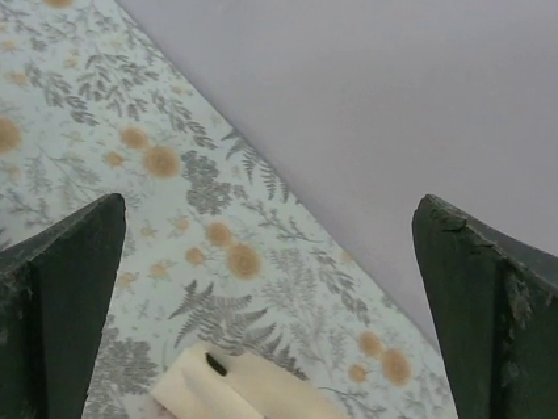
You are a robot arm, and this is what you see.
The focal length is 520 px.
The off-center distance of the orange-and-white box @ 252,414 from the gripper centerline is 0.7 inches to the left.
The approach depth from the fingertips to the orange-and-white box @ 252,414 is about 1.3 inches.
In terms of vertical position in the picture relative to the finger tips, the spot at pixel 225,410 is further down.
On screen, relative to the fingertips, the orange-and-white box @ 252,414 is lower.
